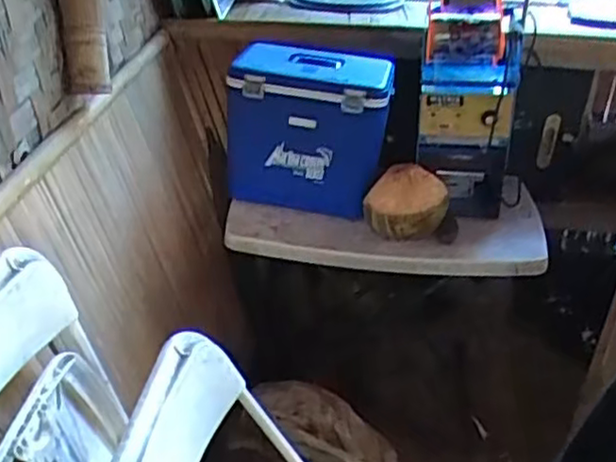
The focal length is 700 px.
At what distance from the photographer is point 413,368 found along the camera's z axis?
6.533ft

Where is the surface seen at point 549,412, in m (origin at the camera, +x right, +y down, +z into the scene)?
(0.705, 0.530, 2.068)

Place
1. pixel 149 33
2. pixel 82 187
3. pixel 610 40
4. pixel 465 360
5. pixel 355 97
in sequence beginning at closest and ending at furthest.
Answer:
pixel 82 187 < pixel 355 97 < pixel 149 33 < pixel 610 40 < pixel 465 360

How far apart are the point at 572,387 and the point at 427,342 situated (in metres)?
0.51

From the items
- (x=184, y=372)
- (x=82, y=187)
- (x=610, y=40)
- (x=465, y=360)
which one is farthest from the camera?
(x=465, y=360)

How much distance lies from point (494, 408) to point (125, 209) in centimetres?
119.6

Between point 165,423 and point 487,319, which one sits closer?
point 165,423

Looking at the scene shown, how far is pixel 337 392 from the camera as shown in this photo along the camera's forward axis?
188.4 centimetres

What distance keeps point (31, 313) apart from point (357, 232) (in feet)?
2.71

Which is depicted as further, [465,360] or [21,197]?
[465,360]

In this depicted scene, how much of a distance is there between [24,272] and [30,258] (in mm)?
34

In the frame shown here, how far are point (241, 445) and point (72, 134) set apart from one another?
0.78m

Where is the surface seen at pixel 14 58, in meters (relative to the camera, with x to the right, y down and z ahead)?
(-0.469, -0.275, 1.107)

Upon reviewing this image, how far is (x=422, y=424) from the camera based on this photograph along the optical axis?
6.311 ft

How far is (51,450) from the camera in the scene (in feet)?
2.98

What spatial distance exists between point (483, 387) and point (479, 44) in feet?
3.35

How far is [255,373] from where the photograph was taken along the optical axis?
1.85 metres

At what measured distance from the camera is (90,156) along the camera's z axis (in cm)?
135.6

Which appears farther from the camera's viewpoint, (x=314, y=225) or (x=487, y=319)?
(x=487, y=319)

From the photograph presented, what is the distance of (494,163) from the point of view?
166.2 centimetres

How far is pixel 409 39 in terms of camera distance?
1.72 m

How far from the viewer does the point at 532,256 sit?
1.59 metres

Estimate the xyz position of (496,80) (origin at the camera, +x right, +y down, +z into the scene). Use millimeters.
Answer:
(437, -349, 1640)
